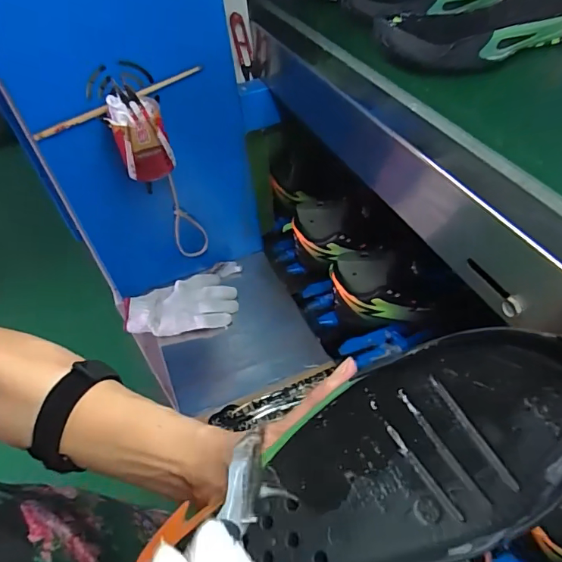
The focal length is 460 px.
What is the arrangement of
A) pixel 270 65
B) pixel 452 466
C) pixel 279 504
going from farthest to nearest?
pixel 270 65
pixel 279 504
pixel 452 466

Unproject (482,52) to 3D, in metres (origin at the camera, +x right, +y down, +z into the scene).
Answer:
(0.202, -0.229, 0.461)

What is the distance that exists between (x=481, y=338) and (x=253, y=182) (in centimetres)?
62.2

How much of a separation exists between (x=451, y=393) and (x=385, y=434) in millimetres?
43

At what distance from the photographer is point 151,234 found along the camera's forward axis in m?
0.759

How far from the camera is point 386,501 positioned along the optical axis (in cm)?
23.5

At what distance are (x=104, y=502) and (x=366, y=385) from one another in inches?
16.04

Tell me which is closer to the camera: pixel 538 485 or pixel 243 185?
pixel 538 485

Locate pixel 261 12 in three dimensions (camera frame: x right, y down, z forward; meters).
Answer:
(-0.028, -0.391, 0.672)

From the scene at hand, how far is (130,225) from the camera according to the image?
2.419ft

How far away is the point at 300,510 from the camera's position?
0.822 feet

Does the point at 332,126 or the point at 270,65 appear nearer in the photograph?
the point at 332,126

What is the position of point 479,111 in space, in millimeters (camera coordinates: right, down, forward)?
(214, -183, 495)

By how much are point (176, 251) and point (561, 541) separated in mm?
659

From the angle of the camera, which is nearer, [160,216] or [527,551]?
[527,551]

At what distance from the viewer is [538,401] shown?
216mm

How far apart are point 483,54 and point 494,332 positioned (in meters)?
0.363

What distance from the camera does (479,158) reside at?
1.250ft

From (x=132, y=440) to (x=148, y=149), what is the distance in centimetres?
39.7

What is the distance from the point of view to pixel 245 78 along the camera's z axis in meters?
0.691

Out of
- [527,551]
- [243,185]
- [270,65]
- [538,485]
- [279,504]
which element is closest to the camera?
[538,485]

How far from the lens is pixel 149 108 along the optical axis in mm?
592

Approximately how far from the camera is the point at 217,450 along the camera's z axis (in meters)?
0.301
